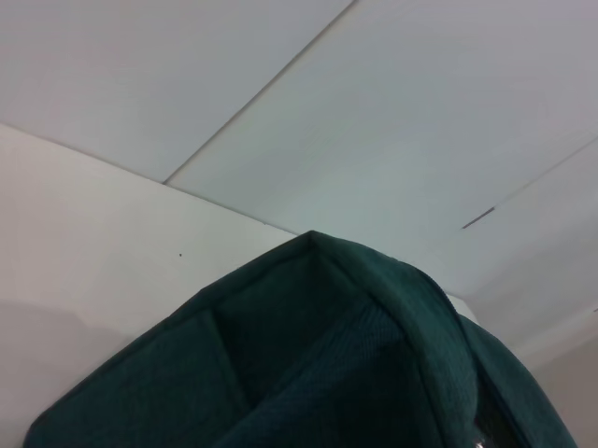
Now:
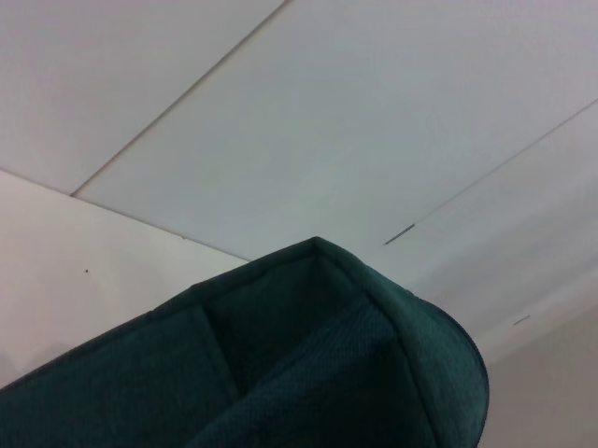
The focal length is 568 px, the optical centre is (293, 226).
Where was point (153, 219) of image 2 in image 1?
[236, 206]
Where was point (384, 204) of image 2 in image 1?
[464, 187]
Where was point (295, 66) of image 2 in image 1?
[377, 49]
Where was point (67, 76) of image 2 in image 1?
[161, 69]
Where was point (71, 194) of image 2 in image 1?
[163, 182]
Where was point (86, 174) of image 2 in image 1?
[176, 163]
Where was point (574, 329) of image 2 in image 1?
out of view
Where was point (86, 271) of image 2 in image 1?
[179, 255]
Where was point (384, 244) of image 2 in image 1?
[463, 227]
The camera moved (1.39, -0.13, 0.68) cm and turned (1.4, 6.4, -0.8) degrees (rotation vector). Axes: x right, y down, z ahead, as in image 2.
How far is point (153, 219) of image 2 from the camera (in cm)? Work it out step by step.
Same point in image 1: (236, 206)
Lens distortion: small
Without the rotation = (236, 206) rotated by (-1.4, -6.4, 0.8) degrees = (171, 218)
Disparity in x = 171 − 153 = 18 px
Pixels from centre = 171 − 293 = -122 px
Depth = (focal length × move right − pixels from centre × move ahead) / disparity = (568 × 1.39 − (-122) × 0.68) / 18 = (789.52 − (-82.96)) / 18 = 872.48 / 18 = 48.5 cm
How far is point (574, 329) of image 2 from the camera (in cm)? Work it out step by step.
Same point in image 1: out of view, so can't triangulate
Depth by eye ≈ 152.2 cm
